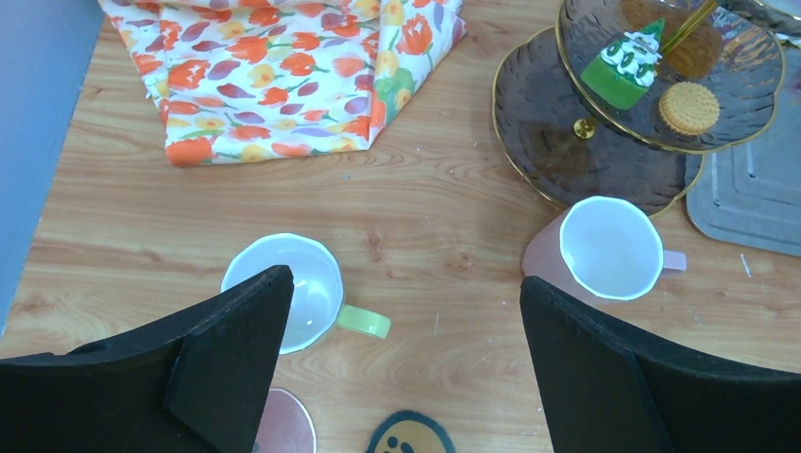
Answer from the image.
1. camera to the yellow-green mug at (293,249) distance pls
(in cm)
Its depth is about 30.1 centimetres.
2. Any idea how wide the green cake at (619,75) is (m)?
Just about 0.043 metres.
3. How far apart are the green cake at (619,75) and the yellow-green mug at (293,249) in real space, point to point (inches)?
Approximately 11.0 inches.
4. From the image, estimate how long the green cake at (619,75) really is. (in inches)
Roughly 2.9 inches at its longest.
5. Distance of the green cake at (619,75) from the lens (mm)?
The depth is 310 millimetres.
